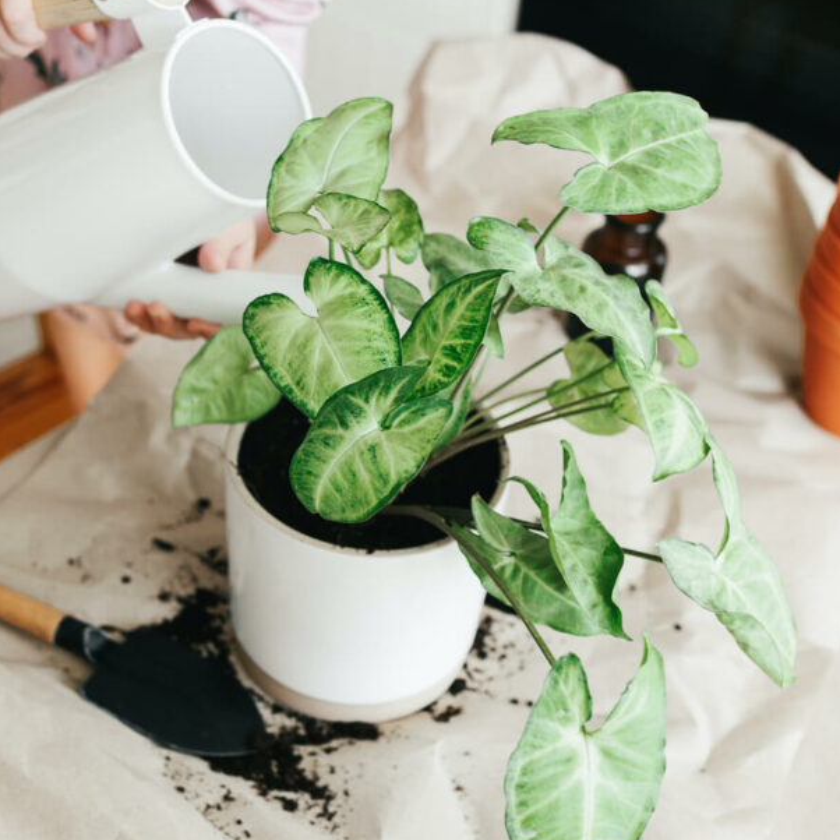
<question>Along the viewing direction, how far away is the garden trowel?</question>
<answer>Approximately 32.4 in</answer>
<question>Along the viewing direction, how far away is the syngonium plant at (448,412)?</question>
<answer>Approximately 23.3 in</answer>
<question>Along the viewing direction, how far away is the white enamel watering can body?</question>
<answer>Approximately 28.2 in</answer>
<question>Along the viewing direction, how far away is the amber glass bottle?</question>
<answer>Approximately 40.2 in</answer>
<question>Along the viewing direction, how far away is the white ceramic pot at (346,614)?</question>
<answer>Approximately 29.2 in</answer>
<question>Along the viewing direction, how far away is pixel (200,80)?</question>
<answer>Approximately 29.0 in</answer>
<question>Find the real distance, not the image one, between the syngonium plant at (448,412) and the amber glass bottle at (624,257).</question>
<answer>Approximately 18.6 in</answer>
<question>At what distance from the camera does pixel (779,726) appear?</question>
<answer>Approximately 32.2 in</answer>
